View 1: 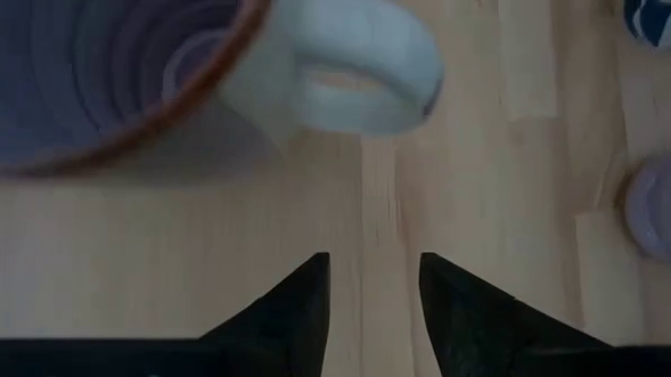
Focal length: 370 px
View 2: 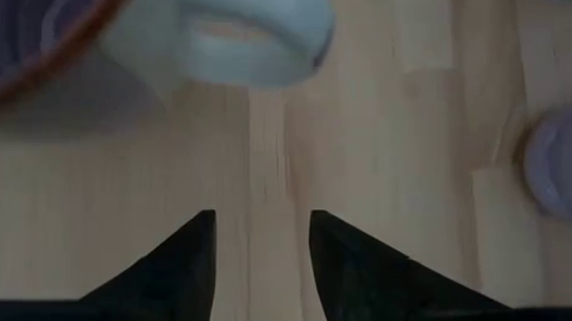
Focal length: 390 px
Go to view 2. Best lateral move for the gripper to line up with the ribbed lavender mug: right.
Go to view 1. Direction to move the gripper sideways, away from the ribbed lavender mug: left.
